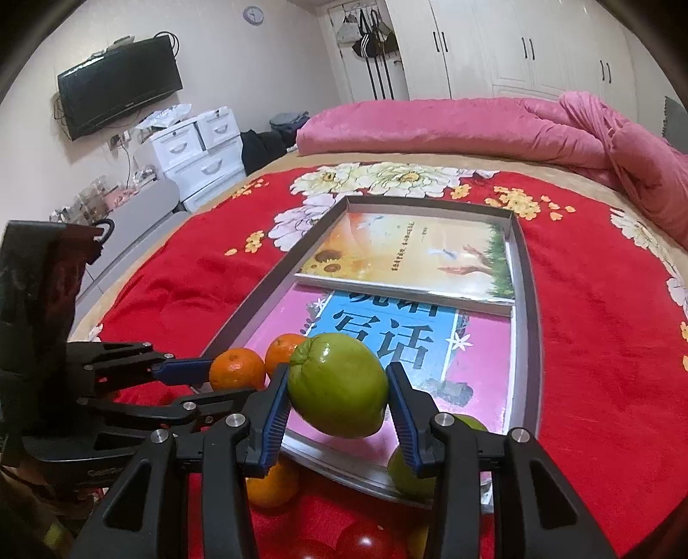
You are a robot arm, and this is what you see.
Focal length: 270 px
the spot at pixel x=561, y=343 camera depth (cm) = 15.0
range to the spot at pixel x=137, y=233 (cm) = 90.2
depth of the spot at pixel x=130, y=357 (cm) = 13.3
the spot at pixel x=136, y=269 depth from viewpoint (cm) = 43.3
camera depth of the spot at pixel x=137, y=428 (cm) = 8.5
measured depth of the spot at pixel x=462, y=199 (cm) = 32.6
